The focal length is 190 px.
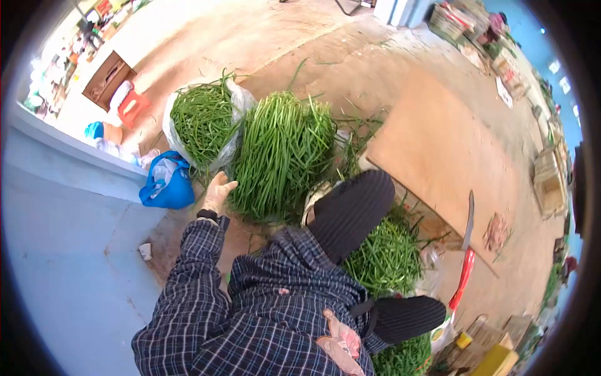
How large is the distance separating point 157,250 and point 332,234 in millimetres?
976

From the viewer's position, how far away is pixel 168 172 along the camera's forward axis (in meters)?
0.738

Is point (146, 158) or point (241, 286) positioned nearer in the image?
point (241, 286)

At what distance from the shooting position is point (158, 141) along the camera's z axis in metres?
1.051

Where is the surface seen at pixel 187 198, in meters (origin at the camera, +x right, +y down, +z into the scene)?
(-0.578, 0.043, 0.920)

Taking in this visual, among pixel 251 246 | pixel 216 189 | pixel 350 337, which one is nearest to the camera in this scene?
pixel 350 337

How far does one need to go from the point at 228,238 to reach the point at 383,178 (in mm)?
774

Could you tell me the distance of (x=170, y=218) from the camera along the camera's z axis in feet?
2.991

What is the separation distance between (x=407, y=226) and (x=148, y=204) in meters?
1.180

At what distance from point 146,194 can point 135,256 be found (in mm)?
513

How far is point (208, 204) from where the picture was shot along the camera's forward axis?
1.571ft

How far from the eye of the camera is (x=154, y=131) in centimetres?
100.3

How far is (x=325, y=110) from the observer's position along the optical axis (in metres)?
0.760

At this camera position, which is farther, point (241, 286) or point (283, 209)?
point (283, 209)

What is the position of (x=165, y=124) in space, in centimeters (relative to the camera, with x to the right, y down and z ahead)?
(-61.0, -30.8, 71.7)

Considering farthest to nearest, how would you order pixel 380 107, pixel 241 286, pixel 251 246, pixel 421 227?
pixel 380 107 > pixel 251 246 > pixel 421 227 > pixel 241 286

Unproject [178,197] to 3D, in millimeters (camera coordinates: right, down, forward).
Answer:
(-617, 40, 881)

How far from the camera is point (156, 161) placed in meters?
0.760

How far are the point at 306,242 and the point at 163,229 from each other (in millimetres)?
926

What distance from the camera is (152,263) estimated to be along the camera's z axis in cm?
83.0

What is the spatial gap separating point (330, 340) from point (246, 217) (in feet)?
2.451

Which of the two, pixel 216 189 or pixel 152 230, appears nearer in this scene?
pixel 216 189

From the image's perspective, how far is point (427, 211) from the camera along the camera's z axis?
610mm
